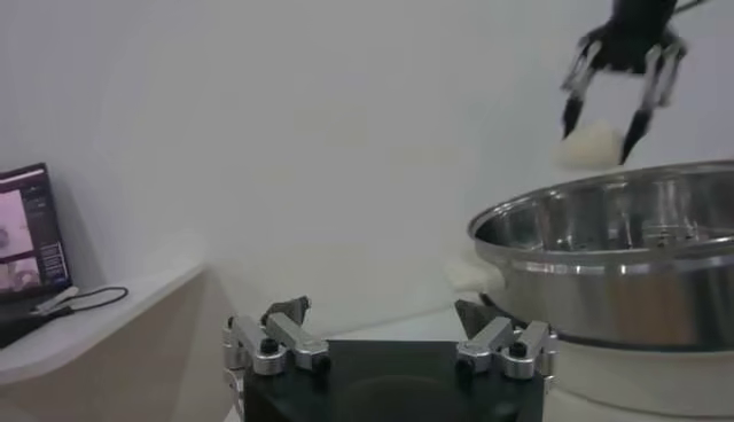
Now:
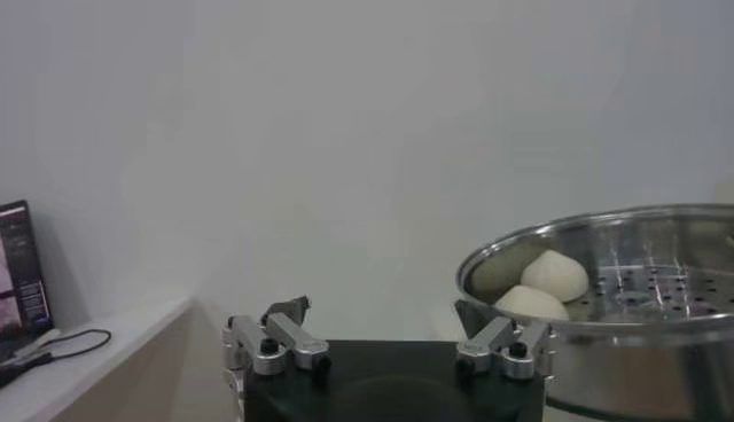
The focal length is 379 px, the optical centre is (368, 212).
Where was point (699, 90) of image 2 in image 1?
[719, 58]
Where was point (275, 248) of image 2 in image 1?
[286, 214]
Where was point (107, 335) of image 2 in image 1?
[124, 291]
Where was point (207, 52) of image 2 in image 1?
[221, 17]
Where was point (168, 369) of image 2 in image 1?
[180, 332]
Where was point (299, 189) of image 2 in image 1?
[311, 156]
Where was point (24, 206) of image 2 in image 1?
[43, 169]
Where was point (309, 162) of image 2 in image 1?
[321, 129]
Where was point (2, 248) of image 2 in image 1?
[23, 209]
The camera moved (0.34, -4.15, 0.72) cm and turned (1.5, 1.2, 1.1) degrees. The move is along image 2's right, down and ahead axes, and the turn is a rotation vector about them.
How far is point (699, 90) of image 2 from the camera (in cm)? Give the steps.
In image 1: (719, 58)
Lens distortion: small
With the camera's turn undone = (719, 58) rotated by (-1.5, -1.2, -1.1) degrees = (698, 66)
Shift in y = 66 − 90 = -24 px
Pixels from centre = 66 − 212 = -146 px
Depth = (focal length × move down − pixels from centre × move ahead) ÷ shift = (379 × (-4.15) − (-146) × 0.72) ÷ (-24) = (-1572.85 − (-105.12)) ÷ (-24) = -1467.73 ÷ (-24) = 61.2 cm
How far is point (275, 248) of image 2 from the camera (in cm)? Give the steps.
In image 1: (286, 214)
Lens distortion: small
With the camera's turn undone = (286, 214) rotated by (-1.5, -1.2, -1.1) degrees = (278, 226)
Shift in y = 226 − 248 = -22 px
Pixels from centre = 226 − 212 = 14 px
Depth = (focal length × move down − pixels from centre × move ahead) ÷ shift = (379 × (-4.15) − 14 × 0.72) ÷ (-22) = (-1572.85 − 10.08) ÷ (-22) = -1582.93 ÷ (-22) = 72.0 cm
